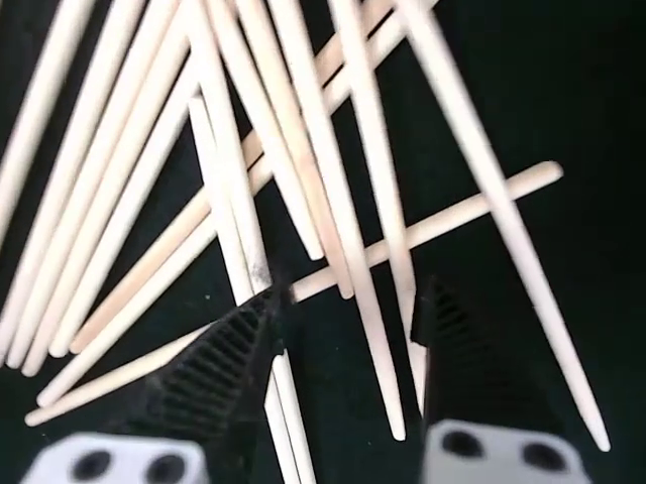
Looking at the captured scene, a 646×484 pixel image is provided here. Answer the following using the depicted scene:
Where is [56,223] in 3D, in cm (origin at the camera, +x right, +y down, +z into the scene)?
(-7.8, -0.4, 13.7)

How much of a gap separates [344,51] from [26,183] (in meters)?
0.098

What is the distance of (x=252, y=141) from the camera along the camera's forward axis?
12.4 cm

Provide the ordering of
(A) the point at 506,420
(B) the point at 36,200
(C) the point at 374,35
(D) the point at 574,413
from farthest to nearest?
(D) the point at 574,413 → (B) the point at 36,200 → (C) the point at 374,35 → (A) the point at 506,420

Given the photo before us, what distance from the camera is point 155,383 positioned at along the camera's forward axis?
94mm

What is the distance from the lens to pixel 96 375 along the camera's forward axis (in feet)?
0.529

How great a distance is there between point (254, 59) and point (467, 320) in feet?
0.273

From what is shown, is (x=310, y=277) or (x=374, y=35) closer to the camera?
(x=374, y=35)

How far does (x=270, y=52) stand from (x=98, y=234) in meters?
0.074

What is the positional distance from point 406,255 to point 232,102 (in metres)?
0.065

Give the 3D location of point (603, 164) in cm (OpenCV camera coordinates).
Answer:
(7.7, -1.9, 12.5)

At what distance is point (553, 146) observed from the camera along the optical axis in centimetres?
12.3

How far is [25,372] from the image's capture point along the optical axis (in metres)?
0.162

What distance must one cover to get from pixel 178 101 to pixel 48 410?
0.417 feet

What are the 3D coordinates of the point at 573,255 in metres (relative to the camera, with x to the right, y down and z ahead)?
(0.076, 0.006, 0.137)

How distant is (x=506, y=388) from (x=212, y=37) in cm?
10.2

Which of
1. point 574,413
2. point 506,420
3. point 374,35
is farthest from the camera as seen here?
point 574,413

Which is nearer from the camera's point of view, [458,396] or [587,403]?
[458,396]

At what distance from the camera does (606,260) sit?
0.137 meters

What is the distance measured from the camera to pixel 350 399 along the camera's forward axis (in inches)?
6.37

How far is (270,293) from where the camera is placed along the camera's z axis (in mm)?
128

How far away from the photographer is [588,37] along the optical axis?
0.364 ft

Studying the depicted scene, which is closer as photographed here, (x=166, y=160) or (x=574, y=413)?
(x=166, y=160)
